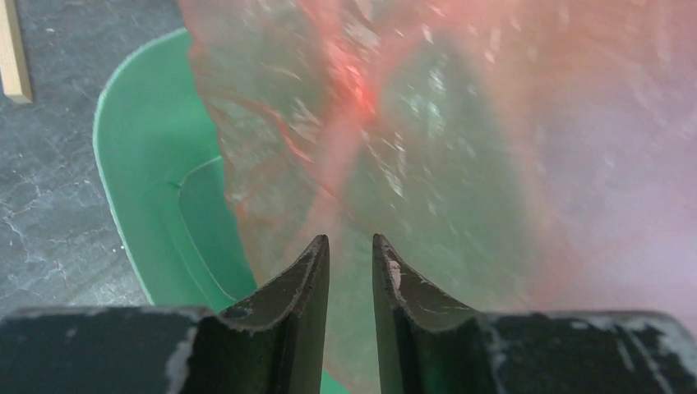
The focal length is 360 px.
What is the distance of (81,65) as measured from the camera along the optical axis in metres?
0.350

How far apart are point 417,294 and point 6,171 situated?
0.409 m

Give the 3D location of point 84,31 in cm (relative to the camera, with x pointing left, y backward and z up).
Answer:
(27.2, -35.4, 16.8)

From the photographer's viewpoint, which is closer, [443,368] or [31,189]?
[443,368]

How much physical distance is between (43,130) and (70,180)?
0.173ft

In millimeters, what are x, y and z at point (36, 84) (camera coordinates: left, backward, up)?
(302, -334, 108)

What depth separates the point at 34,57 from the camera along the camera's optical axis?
335 mm

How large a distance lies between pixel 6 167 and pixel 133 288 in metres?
0.155

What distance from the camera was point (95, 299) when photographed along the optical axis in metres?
0.339

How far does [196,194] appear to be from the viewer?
384 mm

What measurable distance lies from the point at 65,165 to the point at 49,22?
14.1cm

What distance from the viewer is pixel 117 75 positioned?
13.7cm

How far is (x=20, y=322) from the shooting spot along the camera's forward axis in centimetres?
3.3

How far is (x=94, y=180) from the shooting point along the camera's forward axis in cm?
34.6

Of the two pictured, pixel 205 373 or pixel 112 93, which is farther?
pixel 112 93

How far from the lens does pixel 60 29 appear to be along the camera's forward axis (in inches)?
13.62

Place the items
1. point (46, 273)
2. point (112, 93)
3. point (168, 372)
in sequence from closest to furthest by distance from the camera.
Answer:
1. point (168, 372)
2. point (112, 93)
3. point (46, 273)
